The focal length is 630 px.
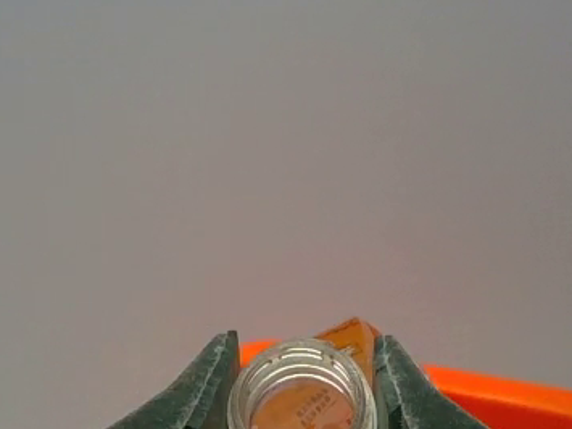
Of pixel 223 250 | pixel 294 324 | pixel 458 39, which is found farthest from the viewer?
pixel 294 324

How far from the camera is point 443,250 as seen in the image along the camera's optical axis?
60.4cm

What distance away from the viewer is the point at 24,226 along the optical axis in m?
0.517

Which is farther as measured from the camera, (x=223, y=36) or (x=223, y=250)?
(x=223, y=250)

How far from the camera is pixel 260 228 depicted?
0.556 metres

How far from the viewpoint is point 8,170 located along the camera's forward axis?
0.495m

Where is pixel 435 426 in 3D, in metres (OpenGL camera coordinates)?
(0.022, -0.030, -0.087)

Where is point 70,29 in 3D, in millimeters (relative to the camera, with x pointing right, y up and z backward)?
(-148, 126, -459)

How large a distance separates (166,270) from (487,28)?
0.336 metres

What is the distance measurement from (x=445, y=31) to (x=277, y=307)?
28.4 centimetres

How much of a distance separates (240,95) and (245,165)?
0.057m

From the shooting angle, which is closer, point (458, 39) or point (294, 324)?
point (458, 39)

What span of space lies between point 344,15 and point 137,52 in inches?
6.07

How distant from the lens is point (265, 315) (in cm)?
59.9

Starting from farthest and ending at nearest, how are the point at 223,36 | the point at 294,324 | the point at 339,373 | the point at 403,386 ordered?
the point at 294,324 → the point at 223,36 → the point at 339,373 → the point at 403,386

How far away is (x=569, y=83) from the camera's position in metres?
0.549

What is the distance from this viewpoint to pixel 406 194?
1.865ft

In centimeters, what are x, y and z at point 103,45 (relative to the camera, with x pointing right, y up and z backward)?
(-12.7, 11.8, -46.7)

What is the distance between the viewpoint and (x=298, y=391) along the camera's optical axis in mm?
147

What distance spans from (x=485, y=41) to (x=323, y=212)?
0.196 m

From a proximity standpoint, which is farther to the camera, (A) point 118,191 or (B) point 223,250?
(B) point 223,250

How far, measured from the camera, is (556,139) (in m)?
0.572

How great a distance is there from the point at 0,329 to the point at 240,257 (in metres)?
0.214
